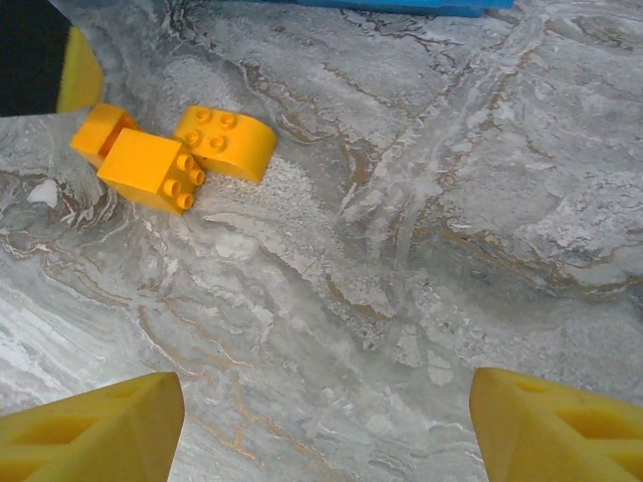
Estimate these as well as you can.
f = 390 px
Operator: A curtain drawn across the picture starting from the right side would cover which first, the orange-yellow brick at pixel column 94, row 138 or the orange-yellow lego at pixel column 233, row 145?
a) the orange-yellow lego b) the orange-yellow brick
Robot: a)
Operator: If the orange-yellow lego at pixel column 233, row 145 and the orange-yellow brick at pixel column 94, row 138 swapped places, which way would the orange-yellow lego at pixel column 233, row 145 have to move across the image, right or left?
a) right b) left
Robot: b)
